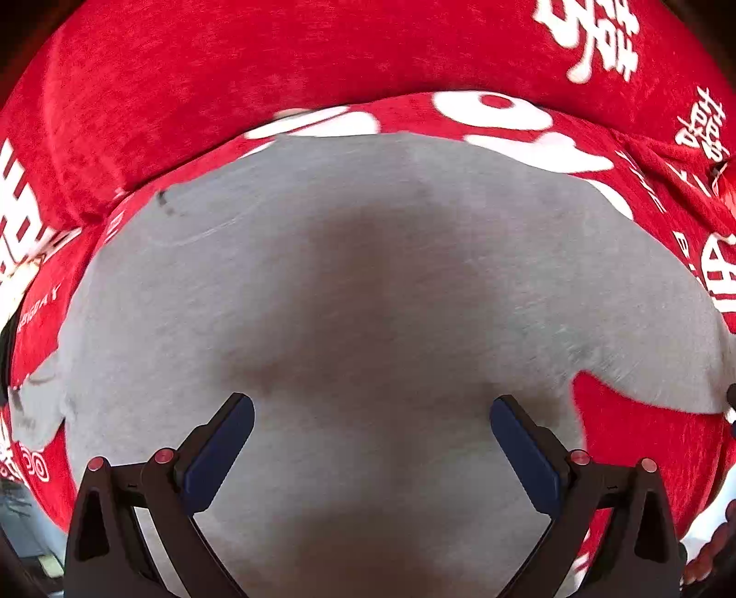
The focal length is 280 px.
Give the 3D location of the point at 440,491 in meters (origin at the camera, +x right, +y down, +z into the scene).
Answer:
(0.030, 0.076, 0.101)

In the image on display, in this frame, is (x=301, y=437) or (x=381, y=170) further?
(x=381, y=170)

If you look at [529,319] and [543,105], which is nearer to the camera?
[529,319]

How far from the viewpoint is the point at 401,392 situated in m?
0.120

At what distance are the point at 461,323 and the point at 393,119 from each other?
19.7cm

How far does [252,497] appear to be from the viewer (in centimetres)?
10.8

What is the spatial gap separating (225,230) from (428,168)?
14.4cm

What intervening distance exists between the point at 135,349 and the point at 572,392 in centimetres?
26.8

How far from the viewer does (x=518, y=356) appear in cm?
11.9

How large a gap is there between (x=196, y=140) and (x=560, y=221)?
13.86 inches

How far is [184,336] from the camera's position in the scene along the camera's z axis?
0.479ft

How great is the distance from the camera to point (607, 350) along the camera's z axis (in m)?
0.113

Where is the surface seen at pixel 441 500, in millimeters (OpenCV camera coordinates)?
(31, 80, 99)

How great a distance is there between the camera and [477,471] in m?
0.101

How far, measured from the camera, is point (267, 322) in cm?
14.1

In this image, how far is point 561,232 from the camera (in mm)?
143
